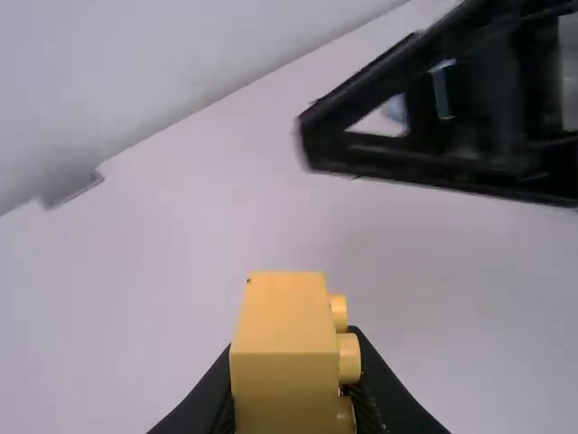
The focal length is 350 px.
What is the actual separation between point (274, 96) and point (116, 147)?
0.22 m

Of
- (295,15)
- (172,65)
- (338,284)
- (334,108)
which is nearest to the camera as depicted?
(334,108)

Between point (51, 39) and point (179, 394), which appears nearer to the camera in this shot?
point (179, 394)

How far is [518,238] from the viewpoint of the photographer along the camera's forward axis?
0.34m

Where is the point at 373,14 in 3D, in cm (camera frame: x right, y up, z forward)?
(15.1, 40.5, 68.7)

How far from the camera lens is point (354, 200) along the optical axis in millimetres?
373

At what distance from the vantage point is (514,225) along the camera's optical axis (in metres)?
0.35

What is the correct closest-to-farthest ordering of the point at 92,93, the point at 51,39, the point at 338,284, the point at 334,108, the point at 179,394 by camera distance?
1. the point at 334,108
2. the point at 179,394
3. the point at 338,284
4. the point at 51,39
5. the point at 92,93

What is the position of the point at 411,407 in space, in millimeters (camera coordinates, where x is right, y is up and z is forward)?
(18, -30, 56)

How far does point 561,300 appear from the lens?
30.0cm

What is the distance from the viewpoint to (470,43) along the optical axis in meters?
0.09

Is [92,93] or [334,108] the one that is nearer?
[334,108]

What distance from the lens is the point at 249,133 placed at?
44.8 cm

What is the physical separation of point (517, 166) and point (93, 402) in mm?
296

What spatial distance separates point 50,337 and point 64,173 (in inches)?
8.30

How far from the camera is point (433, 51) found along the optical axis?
93 mm

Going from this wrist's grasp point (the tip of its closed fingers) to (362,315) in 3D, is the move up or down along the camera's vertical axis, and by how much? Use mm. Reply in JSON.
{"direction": "down", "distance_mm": 44}

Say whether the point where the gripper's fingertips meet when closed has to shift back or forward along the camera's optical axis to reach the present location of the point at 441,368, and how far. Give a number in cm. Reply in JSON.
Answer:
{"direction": "forward", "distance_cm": 17.0}

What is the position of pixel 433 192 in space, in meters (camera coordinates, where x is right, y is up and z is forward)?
(0.148, 0.031, 0.381)

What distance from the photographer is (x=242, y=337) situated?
6.5cm

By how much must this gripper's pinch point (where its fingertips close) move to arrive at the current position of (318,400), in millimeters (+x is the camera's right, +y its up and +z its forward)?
(3, 2, -31)

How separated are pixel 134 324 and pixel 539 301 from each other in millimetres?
343

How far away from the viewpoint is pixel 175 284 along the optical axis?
311 mm

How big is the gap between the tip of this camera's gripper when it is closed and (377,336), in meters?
0.20

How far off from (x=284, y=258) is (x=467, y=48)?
256mm

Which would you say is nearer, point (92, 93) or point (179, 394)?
point (179, 394)

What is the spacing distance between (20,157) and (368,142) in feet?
1.35
